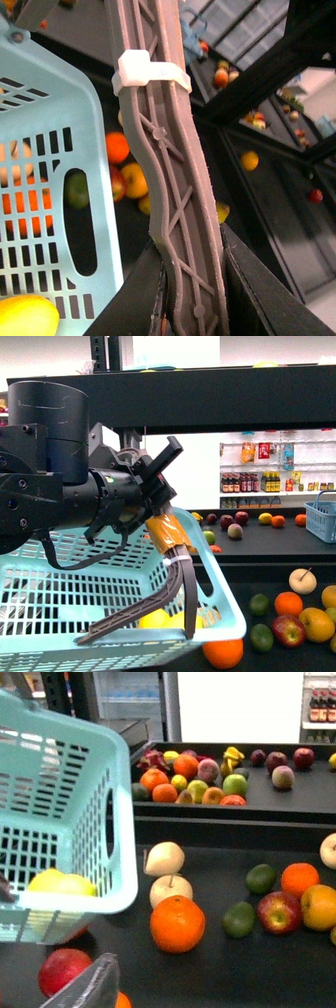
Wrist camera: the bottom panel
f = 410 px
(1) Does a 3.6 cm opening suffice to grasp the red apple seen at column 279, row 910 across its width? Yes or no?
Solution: no
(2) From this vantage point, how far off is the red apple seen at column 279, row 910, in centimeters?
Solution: 73.1
